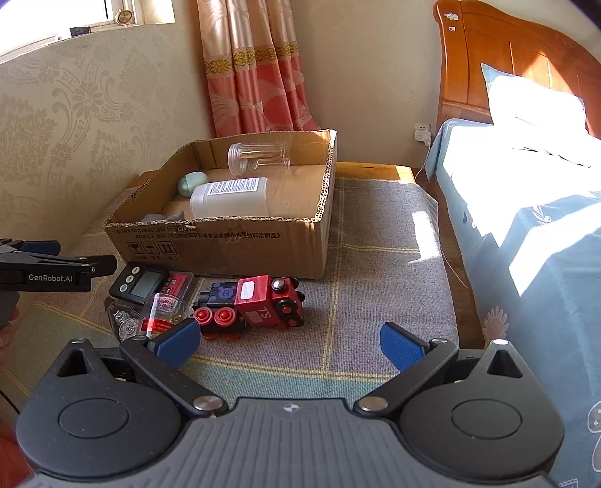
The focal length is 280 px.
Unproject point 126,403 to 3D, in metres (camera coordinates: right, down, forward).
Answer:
(-0.038, 0.034, 0.050)

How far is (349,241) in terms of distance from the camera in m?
0.328

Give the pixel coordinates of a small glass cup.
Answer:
(163, 312)

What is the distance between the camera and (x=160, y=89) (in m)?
0.577

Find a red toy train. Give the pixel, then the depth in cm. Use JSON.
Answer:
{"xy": [255, 302], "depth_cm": 22.0}

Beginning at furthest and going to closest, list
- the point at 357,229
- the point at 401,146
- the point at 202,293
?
1. the point at 401,146
2. the point at 357,229
3. the point at 202,293

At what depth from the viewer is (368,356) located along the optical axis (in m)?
0.225

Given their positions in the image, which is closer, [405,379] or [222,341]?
[405,379]

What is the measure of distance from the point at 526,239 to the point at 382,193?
1.402 feet

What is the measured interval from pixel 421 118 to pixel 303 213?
1292mm

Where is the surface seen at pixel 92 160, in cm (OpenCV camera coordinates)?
(-38.6, -18.9, 41.7)

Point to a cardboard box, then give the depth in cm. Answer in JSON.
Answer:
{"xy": [233, 244], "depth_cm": 26.4}

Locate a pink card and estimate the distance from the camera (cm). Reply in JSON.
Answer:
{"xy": [178, 283], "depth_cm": 29.1}

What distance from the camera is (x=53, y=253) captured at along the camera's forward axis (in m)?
0.228

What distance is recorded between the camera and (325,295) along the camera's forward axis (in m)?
0.276

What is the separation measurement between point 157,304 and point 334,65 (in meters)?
1.368

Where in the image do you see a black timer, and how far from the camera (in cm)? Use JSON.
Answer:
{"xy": [140, 282], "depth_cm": 28.6}

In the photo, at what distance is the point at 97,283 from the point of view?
1.044 ft

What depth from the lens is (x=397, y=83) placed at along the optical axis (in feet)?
3.693

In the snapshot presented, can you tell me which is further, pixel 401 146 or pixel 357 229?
pixel 401 146

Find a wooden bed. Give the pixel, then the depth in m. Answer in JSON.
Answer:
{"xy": [471, 62], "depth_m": 0.812}

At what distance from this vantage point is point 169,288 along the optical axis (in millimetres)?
287

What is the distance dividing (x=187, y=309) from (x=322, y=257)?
15.0cm
